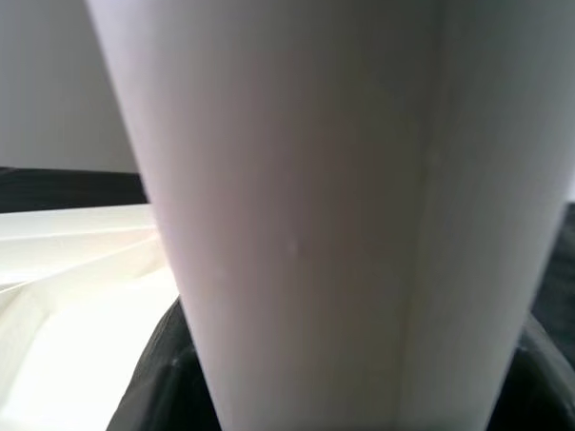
Q: Estimate how far the spot at x=435, y=166 lies from the white table leg seen at x=312, y=218 in the physical scene.
A: 1.5cm
Q: Any idea how far the spot at x=221, y=259 is from the spot at x=430, y=306?
(A) 2.9cm
(B) 4.7cm
A: A
Q: What distance is the white table leg seen at x=312, y=218 from the camera at?
(A) 4.6cm
(B) 6.8cm
A: A
Q: depth of the spot at x=435, y=166
(A) 4.3cm
(B) 2.3cm
A: A
Q: Tell me the distance from the viewpoint to the spot at x=456, y=323.
(A) 9.7cm
(B) 5.3cm
A: B
